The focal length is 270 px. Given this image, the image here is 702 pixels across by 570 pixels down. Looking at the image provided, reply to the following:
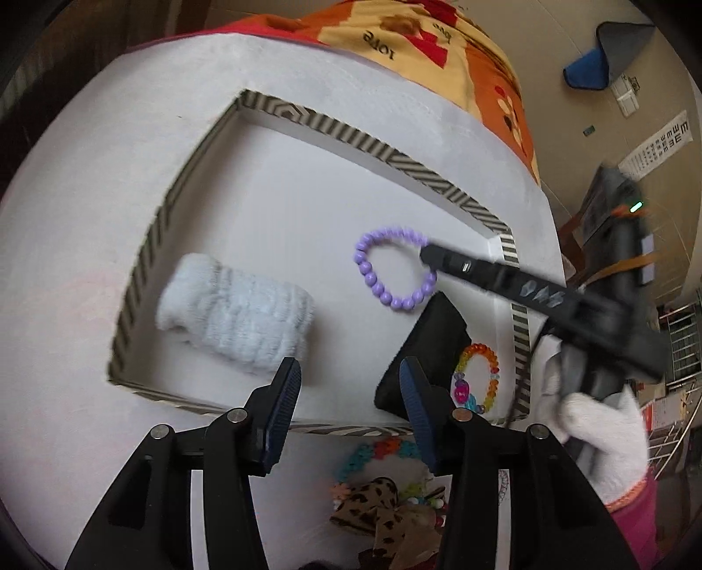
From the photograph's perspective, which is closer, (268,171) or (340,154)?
(268,171)

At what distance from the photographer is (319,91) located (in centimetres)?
21.6

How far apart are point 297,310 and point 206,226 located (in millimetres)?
90

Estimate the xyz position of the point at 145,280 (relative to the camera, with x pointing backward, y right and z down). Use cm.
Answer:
(-11.5, -11.1, -0.7)

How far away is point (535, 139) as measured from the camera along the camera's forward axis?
0.56 m

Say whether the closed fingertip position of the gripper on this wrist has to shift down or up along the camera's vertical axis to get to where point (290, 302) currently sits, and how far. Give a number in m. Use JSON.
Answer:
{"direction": "up", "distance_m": 0.030}

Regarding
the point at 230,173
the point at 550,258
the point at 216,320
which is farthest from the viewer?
the point at 550,258

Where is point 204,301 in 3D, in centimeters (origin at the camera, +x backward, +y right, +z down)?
(-11.1, -6.7, 0.3)

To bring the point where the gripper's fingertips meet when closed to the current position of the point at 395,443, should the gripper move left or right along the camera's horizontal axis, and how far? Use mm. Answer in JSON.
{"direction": "right", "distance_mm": 32}

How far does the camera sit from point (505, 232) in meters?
0.29

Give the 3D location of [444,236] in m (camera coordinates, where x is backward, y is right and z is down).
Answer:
(-0.270, 0.100, -0.061)

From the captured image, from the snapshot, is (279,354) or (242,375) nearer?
(279,354)

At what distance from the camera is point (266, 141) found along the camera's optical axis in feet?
0.65

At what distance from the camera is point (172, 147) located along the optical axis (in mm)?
160

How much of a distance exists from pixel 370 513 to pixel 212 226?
20.4 cm

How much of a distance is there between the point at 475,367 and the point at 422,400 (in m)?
0.18

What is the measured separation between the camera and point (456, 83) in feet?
0.93

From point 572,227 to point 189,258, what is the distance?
1.06 meters

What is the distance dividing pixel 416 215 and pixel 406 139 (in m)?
0.09

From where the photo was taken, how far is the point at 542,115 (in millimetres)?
479

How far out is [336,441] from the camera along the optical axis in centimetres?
15.7

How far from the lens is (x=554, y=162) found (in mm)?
615

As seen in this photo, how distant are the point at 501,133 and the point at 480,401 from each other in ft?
1.30

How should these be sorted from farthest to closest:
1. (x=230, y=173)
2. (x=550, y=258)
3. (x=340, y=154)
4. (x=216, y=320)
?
(x=550, y=258) → (x=340, y=154) → (x=230, y=173) → (x=216, y=320)

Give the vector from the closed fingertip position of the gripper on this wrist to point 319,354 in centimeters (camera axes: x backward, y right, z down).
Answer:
(-4.0, -2.0, 0.4)

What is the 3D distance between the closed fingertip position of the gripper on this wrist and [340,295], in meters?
0.07

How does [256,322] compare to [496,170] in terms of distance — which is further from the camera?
[496,170]
